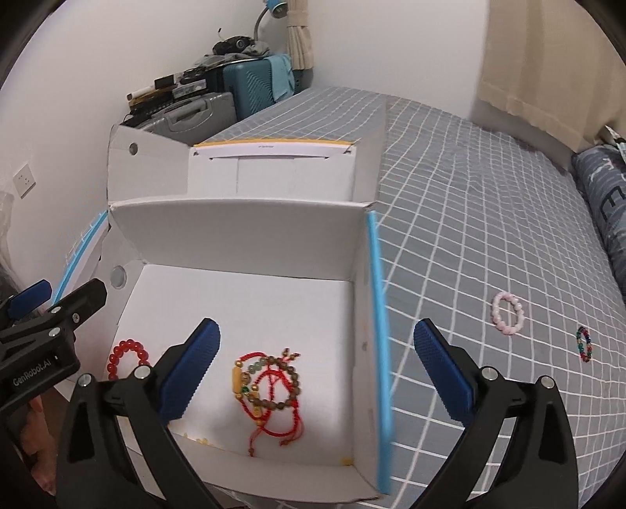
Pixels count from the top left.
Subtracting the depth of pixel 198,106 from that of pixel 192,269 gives -363 mm.
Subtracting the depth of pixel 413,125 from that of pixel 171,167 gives -406 mm.
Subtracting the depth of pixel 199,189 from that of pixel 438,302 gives -153 mm.
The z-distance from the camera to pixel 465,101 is 786 mm.
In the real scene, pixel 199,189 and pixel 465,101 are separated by 1126 mm, point to point.
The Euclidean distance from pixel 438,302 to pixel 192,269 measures 345 mm.
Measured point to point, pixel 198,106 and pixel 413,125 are 808 mm apart.
